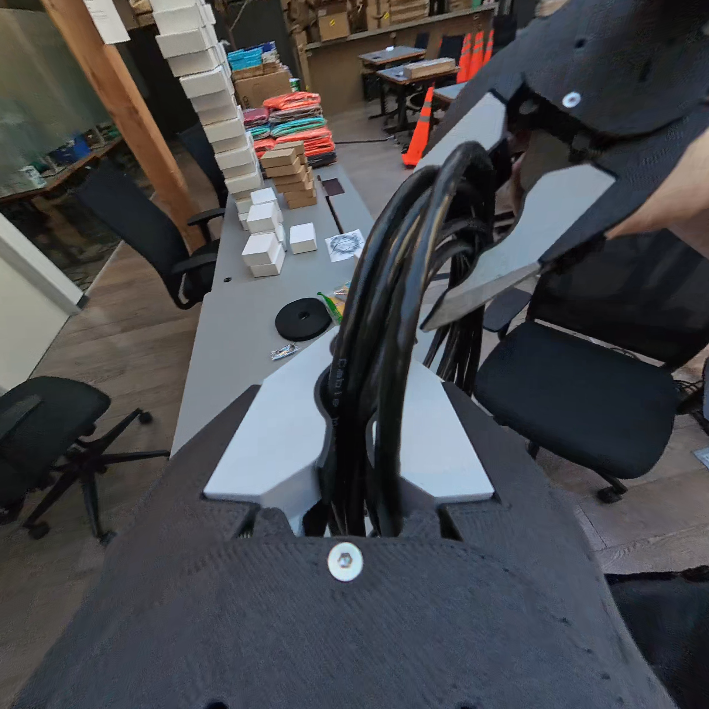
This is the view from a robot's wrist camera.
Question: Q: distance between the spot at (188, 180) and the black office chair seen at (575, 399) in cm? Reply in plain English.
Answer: Roughly 588.3 centimeters in a straight line.

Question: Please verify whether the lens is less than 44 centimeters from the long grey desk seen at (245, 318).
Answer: no

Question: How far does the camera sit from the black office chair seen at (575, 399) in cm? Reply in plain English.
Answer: About 93.5 centimeters from the camera.

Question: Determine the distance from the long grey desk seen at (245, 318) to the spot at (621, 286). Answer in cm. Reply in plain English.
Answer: It's about 121.5 centimeters.

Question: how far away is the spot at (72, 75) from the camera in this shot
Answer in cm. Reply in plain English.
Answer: Roughly 334.6 centimeters.

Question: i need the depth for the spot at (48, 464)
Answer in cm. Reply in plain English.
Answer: It's roughly 106.4 centimeters from the lens.

